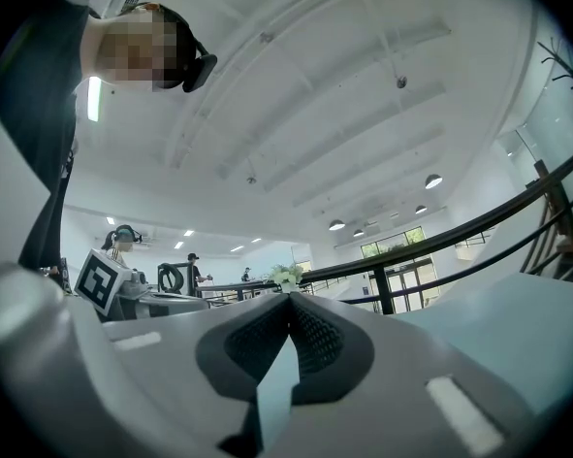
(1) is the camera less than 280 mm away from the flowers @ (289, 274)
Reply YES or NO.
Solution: NO
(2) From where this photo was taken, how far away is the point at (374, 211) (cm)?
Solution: About 521.9 cm from the camera.
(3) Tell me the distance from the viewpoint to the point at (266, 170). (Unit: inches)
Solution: Somewhere near 134.2 in.
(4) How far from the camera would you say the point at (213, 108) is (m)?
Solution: It's roughly 1.777 m from the lens.
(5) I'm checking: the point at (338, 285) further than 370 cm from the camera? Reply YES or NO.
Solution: YES
